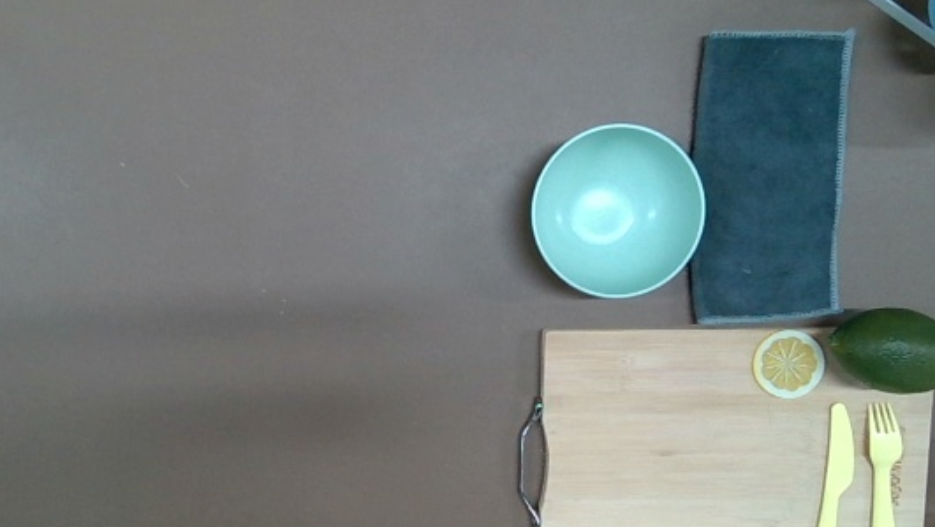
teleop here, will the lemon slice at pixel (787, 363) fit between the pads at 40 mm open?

No

